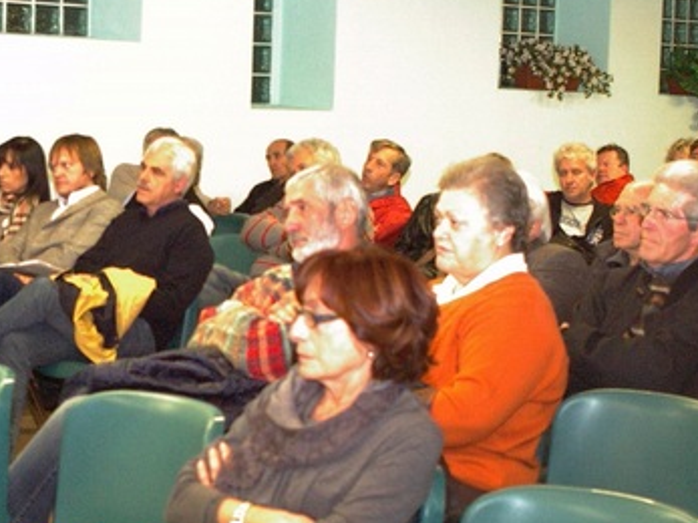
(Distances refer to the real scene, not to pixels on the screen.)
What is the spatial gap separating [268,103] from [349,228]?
701 cm

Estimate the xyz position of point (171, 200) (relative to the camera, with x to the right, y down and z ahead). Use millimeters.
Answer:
(-661, -229, 6333)

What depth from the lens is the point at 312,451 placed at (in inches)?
120

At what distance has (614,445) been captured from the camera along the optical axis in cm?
378

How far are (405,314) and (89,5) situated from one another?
24.6 ft

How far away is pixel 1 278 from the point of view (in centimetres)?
628

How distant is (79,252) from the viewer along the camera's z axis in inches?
264

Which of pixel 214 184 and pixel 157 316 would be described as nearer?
pixel 157 316

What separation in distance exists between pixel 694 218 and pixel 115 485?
186 cm

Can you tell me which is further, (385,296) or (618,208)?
(618,208)

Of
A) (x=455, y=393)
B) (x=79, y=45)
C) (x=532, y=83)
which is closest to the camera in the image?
(x=455, y=393)

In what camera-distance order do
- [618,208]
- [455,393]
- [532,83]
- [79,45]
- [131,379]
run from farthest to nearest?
[532,83]
[79,45]
[618,208]
[131,379]
[455,393]

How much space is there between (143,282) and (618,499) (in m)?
3.45

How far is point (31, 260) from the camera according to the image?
269 inches

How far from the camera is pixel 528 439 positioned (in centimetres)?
380

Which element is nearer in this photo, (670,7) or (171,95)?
(171,95)

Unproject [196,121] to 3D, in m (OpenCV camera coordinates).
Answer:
(-0.95, -0.87, 10.50)

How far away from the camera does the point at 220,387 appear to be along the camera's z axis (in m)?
4.29

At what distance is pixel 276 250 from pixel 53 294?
2021 millimetres

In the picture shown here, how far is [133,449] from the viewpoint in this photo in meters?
3.47

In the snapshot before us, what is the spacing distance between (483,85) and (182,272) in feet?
21.8

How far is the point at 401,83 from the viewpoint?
11.9 metres

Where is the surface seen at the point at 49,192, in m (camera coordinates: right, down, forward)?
(-1.34, -0.31, 7.50)
